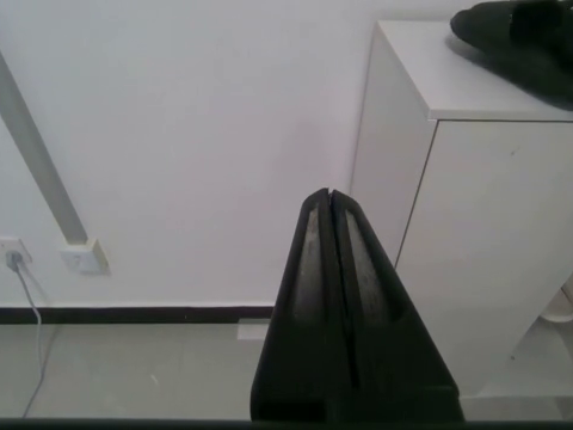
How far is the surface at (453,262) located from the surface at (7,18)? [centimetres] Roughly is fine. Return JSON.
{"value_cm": 74}
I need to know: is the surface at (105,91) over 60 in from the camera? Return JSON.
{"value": false}
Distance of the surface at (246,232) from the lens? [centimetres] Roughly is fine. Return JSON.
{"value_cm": 88}
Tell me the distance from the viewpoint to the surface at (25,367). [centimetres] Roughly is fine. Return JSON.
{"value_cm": 99}
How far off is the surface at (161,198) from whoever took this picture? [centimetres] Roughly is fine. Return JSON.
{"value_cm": 81}
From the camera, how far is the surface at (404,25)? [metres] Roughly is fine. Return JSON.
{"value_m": 0.56}
